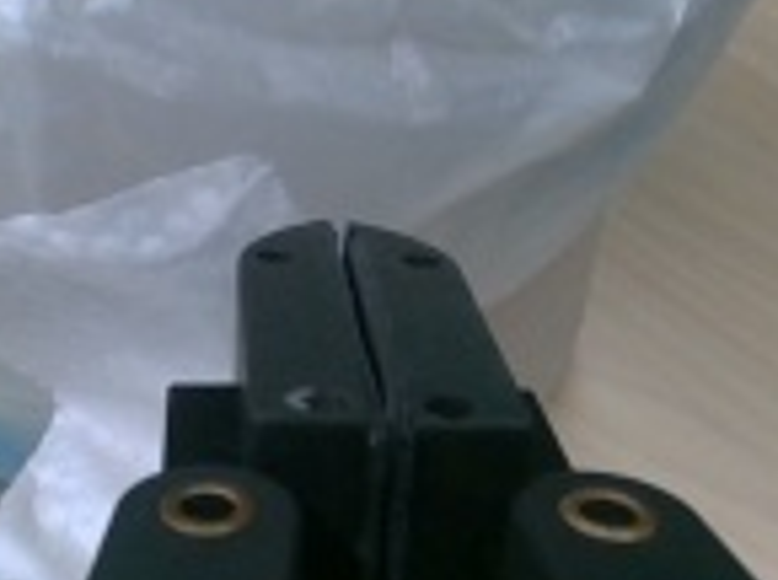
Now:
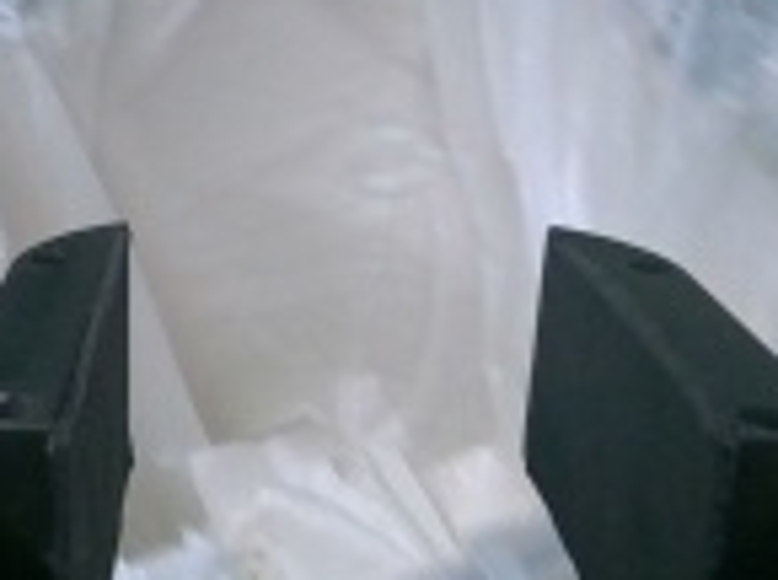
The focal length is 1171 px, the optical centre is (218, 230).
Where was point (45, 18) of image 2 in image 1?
out of view
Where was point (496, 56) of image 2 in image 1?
out of view
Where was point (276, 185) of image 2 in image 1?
out of view
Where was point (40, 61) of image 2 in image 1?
out of view
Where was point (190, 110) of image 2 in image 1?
out of view
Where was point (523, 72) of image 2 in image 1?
out of view
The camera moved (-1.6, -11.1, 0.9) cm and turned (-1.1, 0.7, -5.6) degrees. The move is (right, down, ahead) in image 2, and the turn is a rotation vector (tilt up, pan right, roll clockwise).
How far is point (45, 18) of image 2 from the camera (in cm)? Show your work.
Same point in image 1: out of view, so can't triangulate
Estimated depth: about 27.9 cm
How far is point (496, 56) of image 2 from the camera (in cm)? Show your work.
Same point in image 1: out of view, so can't triangulate
Estimated depth: about 30.4 cm
